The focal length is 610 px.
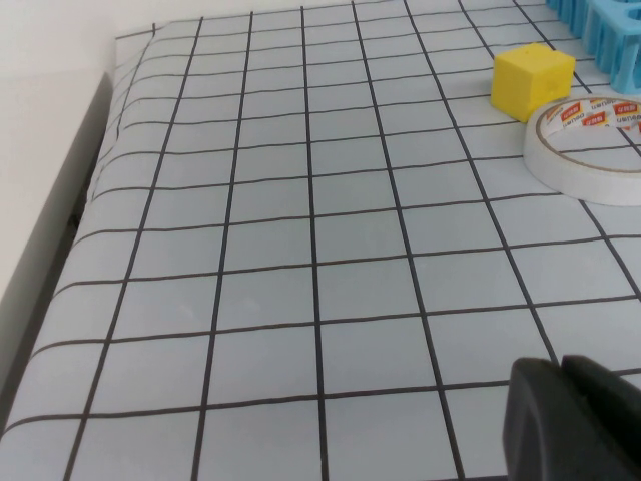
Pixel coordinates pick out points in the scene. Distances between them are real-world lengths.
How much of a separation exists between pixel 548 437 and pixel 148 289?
25.9 cm

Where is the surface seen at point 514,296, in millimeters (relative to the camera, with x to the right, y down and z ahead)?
(91, 24, 290)

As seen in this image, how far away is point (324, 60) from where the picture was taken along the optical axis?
1.694 ft

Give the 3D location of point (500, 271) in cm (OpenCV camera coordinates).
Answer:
(8.8, 1.2, 30.4)

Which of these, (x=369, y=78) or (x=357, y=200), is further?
(x=369, y=78)

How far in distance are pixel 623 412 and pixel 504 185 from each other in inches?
11.04

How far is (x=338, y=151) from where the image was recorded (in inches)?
15.82

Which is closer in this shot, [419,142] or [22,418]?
[22,418]

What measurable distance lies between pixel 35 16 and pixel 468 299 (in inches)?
21.78

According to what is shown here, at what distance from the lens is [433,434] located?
0.24 m

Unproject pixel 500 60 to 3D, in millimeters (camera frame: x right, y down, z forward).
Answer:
(117, -122, 404)

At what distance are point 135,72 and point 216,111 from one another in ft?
0.41

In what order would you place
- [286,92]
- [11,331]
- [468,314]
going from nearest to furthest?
[468,314] → [11,331] → [286,92]

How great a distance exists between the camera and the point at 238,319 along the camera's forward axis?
291mm

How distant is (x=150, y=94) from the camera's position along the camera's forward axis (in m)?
0.49

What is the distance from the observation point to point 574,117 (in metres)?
0.40

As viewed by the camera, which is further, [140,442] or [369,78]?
[369,78]

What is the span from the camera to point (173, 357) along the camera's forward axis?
276 millimetres

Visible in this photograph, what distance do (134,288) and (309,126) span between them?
180 millimetres

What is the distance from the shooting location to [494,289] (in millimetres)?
294

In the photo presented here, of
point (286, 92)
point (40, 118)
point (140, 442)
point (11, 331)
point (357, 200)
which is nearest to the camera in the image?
point (140, 442)

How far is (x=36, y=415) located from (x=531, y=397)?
227 mm

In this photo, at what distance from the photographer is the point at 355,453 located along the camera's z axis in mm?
232
